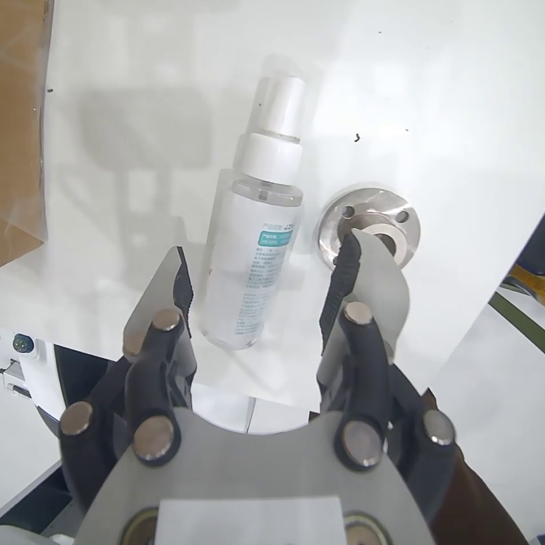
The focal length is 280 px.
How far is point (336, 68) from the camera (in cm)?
13.1
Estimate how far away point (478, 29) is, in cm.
11.8
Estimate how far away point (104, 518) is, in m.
0.045
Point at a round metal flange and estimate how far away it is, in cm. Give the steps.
Position in the image: (375, 211)
Endpoints: (318, 228), (419, 226)
Size in the image = sqrt((419 - 318)^2 + (228 - 226)^2) = 101 px
Physical size ≈ 5.7 cm
Distance from the camera = focal length * physical size / size in the image = 280 * 5.7 / 101 = 15.8 cm
